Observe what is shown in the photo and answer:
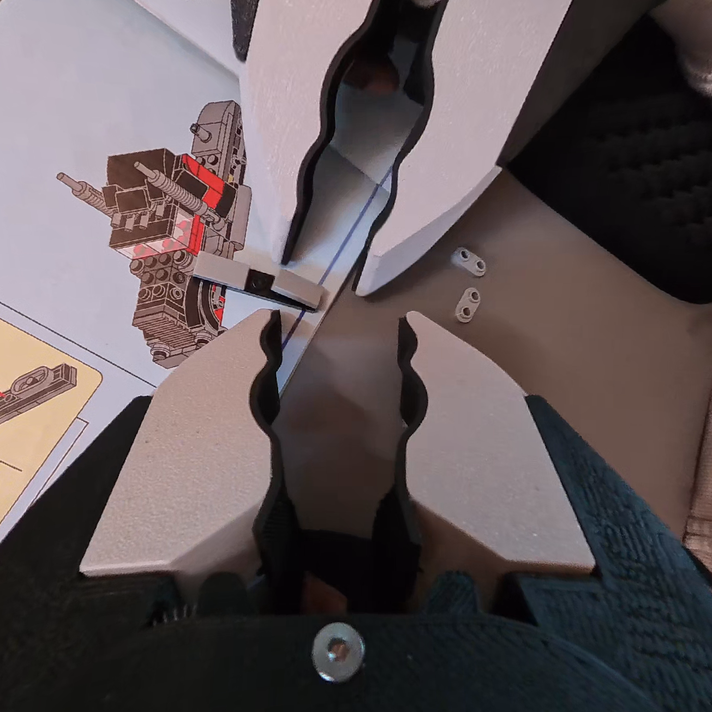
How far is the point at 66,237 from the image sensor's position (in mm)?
125

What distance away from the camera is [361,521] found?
0.488ft

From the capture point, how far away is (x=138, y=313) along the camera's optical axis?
13.0 cm

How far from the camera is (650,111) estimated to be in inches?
8.28

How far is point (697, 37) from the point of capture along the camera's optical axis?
206 mm

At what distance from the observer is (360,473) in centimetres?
15.1

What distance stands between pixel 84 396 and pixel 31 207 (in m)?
0.057

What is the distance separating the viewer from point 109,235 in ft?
0.427

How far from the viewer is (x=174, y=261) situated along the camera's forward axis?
5.38 inches

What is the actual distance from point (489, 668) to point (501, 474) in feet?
0.106

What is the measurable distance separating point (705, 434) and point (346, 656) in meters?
0.237

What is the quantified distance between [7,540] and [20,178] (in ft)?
0.355

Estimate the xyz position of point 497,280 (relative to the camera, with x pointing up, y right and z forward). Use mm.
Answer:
(32, 59, 187)

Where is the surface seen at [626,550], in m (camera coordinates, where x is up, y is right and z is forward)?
(-0.028, 0.039, 0.065)

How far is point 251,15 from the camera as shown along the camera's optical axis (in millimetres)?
106

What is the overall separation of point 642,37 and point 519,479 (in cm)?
25.4

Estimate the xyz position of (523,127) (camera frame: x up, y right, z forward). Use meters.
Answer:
(0.058, 0.042, 0.112)
